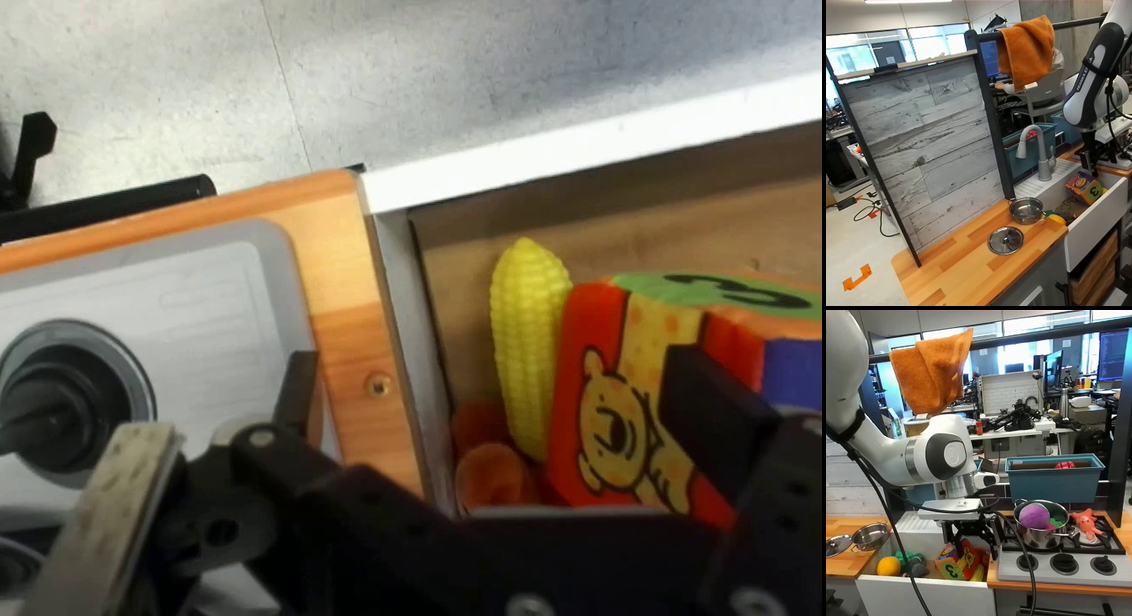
Operator: Where along the depth axis is the toy corn near (530, 341), counting from the camera? No need to be exact. Reply in plain English.
Robot: The toy corn near (530, 341) lies at roughly 232 mm from the camera.
Operator: Tell me the distance between the toy corn near (530, 341) and point (10, 321). No need to be exact. Reply in plain English.
Robot: Measured point to point, the toy corn near (530, 341) and point (10, 321) are 169 mm apart.
Operator: Is it the case that point (609, 536) is closer to the camera than point (29, 480)?
Robot: Yep
Operator: Is point (321, 116) farther from the camera than point (689, 131), or is it the other way around? Reply in plain English.
Robot: Seen from the camera, of point (321, 116) and point (689, 131) the further one is point (321, 116).
